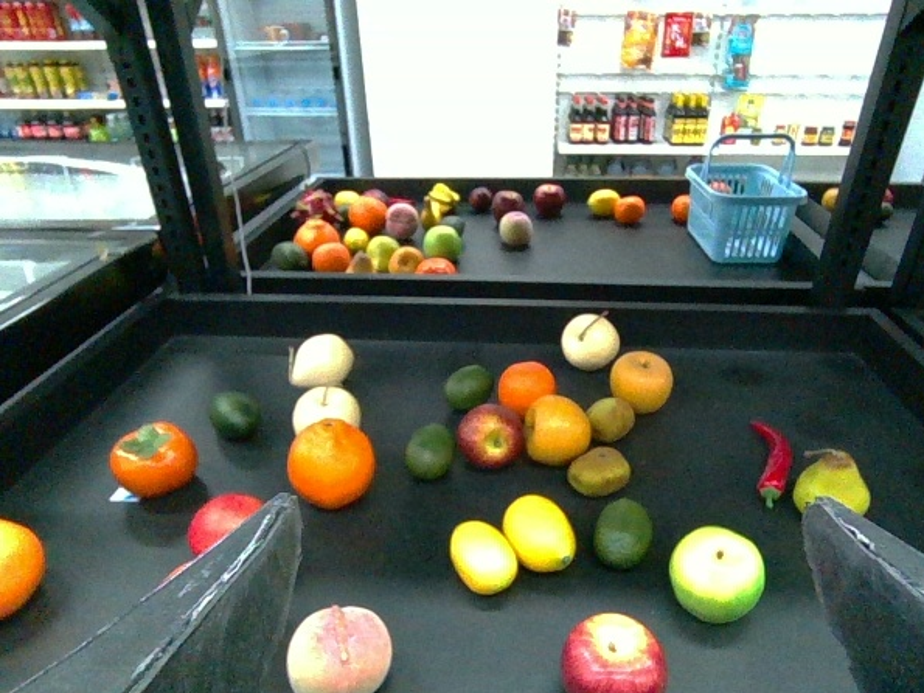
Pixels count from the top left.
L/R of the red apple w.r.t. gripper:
right
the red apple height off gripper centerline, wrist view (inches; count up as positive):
-14.1
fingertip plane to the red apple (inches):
8.7
